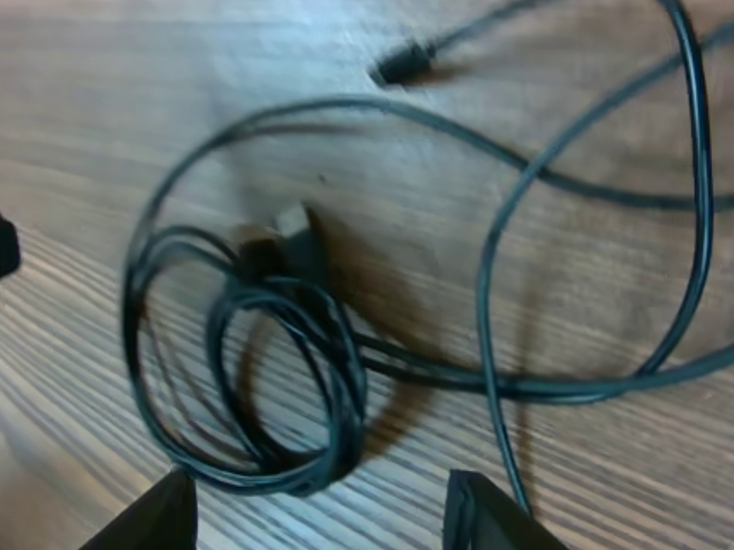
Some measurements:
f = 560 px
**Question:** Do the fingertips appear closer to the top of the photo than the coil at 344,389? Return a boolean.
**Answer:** false

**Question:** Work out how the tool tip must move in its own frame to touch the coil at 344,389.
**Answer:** 5 mm right, then 40 mm down, then 91 mm forward

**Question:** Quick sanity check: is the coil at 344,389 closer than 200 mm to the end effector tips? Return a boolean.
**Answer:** true

